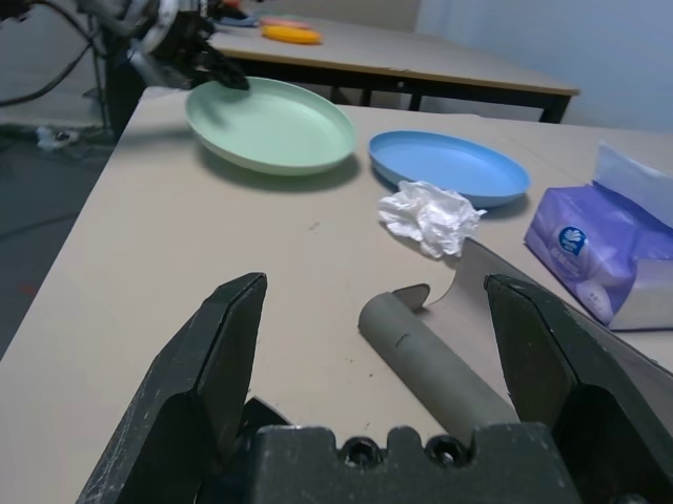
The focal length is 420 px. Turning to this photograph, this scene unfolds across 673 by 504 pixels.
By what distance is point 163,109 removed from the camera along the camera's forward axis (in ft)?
1.776

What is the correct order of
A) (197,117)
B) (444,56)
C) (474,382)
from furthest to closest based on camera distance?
(444,56) → (197,117) → (474,382)

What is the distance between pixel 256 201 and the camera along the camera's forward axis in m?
0.377

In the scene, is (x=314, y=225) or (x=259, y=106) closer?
(x=314, y=225)

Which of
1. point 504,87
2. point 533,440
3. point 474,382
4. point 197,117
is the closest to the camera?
point 533,440

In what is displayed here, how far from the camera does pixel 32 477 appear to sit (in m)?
0.159

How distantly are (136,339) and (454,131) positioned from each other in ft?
2.007

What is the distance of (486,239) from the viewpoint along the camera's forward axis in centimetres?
38.6

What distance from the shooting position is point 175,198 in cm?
35.7

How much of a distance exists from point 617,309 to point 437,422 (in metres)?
0.171

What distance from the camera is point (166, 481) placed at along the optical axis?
7.2 centimetres

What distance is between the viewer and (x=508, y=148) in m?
0.653

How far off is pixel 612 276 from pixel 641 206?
0.069 meters

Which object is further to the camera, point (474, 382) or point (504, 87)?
point (504, 87)

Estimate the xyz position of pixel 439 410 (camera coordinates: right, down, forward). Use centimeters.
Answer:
(5.4, 8.2, 21.1)

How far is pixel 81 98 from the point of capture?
87.28 inches

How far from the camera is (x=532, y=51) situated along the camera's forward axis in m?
1.892

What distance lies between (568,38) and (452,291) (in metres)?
1.940

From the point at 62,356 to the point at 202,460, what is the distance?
0.537 ft

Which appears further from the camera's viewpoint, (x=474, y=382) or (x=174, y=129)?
(x=174, y=129)

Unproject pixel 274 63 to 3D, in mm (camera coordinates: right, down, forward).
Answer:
(-155, -502, 1099)

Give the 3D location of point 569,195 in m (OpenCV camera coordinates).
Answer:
(0.202, -0.047, 0.350)

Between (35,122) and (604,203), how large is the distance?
2.717m
